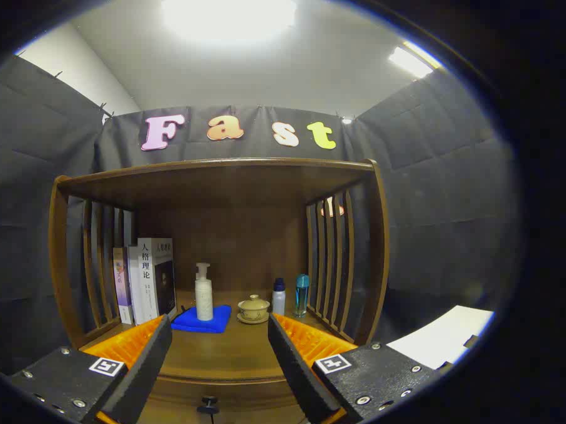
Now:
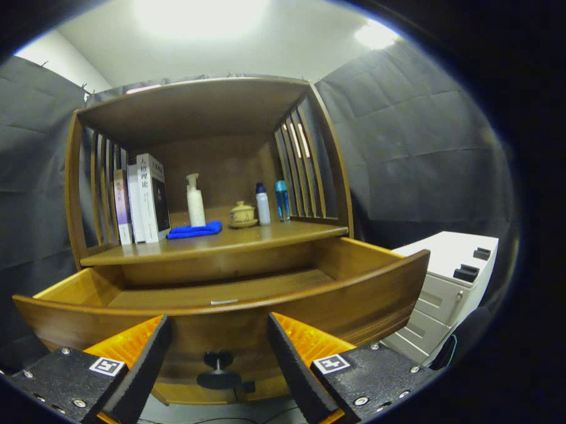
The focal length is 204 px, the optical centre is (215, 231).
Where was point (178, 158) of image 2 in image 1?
[190, 230]
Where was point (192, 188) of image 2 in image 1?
[202, 278]
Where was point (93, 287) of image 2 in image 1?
hidden
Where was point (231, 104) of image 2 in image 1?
[261, 186]
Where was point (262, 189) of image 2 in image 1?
[281, 286]
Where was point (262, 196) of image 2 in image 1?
[279, 294]
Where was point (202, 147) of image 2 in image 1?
[220, 218]
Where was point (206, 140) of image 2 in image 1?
[226, 209]
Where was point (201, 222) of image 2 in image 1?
[208, 314]
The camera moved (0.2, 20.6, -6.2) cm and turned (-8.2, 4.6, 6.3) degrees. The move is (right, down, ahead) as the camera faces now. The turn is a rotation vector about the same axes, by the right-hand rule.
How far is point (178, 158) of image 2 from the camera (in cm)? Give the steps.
Match in image 1: (190, 230)
Lens distortion: too large to triangulate
Depth ≈ 65.5 cm
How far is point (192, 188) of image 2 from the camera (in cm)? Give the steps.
Match in image 1: (202, 278)
Lens distortion: too large to triangulate
Depth ≈ 57.2 cm
